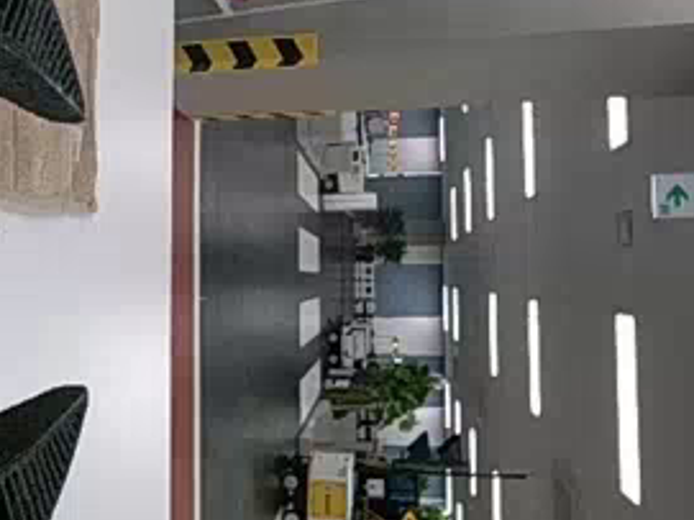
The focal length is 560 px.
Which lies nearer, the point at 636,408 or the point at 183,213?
the point at 183,213

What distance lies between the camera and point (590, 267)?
4.745 metres

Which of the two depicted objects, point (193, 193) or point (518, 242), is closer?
point (193, 193)

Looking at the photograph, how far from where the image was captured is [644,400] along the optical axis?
3781 millimetres

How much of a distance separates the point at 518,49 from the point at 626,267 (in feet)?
7.834

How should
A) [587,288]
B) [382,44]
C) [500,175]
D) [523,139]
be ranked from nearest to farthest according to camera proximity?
[382,44] < [587,288] < [523,139] < [500,175]

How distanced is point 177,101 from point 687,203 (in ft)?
8.611

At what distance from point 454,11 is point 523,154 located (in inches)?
203.18

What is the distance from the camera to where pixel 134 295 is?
557mm

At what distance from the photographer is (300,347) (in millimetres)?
7003

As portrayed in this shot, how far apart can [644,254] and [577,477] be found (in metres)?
2.389

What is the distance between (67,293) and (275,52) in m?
1.967

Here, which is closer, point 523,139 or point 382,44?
point 382,44

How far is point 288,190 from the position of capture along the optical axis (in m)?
6.241

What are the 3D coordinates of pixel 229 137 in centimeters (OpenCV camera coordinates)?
(-86.0, -89.0, 395.2)

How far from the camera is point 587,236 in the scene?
4.824 metres

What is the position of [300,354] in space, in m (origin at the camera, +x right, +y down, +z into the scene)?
(-0.599, 1.189, 6.996)

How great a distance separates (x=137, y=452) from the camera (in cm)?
55.6

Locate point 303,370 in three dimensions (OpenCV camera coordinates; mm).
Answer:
(-578, 1408, 7133)

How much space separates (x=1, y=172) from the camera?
0.356m

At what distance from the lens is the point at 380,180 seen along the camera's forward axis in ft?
33.153

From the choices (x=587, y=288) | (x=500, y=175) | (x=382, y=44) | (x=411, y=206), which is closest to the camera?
(x=382, y=44)

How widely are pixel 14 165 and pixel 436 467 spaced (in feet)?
22.130
